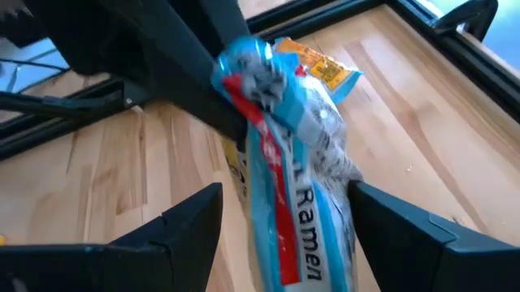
- Give the horizontal offset in the image from the fingertips to the packet near [338, 76].
[a] 0.073 m left
[b] 0.073 m right
- b
- Gripper frame: the packet near [338, 76]'s up/down offset from the tool axis?
[a] 0.024 m up
[b] 0.024 m down
- a
- Would a 0.3 m advance of the TCP along its approach vector fall short of the packet near [338, 76]?
[a] Yes
[b] No
- b
